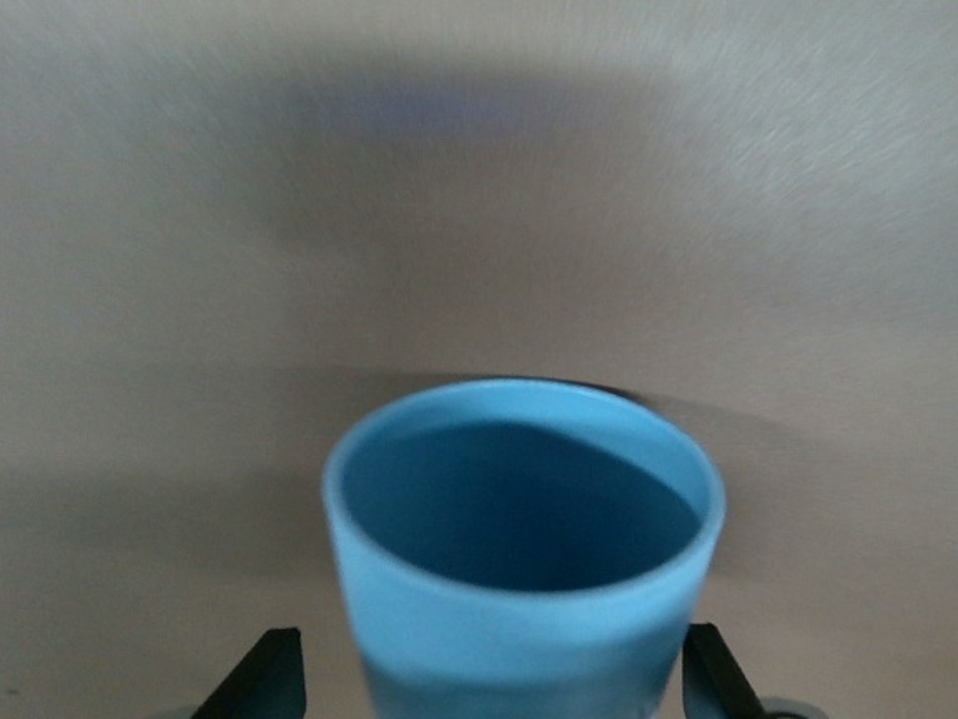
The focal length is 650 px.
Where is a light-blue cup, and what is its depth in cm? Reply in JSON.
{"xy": [526, 525], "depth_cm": 17.3}
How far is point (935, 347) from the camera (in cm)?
15.0
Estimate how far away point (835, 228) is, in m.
0.14
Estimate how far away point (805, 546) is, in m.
0.17
